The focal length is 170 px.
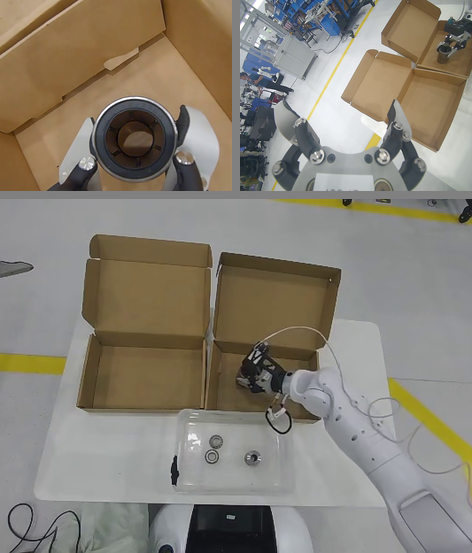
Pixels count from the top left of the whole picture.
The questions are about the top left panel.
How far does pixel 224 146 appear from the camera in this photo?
0.462 ft

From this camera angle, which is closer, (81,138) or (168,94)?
(81,138)

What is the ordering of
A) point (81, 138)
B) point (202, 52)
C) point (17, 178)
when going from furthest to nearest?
1. point (17, 178)
2. point (202, 52)
3. point (81, 138)

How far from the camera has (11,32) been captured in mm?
145

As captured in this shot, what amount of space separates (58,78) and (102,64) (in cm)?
4.3

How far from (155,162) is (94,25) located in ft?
0.385

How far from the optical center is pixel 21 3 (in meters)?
0.241

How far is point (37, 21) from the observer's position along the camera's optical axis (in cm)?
14.5

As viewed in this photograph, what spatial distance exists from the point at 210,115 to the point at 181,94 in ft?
0.108

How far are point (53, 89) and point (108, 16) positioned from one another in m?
0.084

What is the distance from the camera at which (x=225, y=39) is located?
10.5 centimetres

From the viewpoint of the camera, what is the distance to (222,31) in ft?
0.344

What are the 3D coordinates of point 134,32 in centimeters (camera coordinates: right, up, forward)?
(1.7, 5.7, 16.5)

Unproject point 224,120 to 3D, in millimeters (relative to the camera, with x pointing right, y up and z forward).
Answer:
(98, -22, 145)

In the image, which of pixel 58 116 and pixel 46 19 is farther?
pixel 58 116

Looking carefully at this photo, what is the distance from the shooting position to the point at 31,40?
0.139 meters

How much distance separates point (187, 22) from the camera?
5.22 inches

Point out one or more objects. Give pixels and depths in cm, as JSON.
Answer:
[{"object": "dark metal sleeve", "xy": [101, 152], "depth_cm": 9.8}]
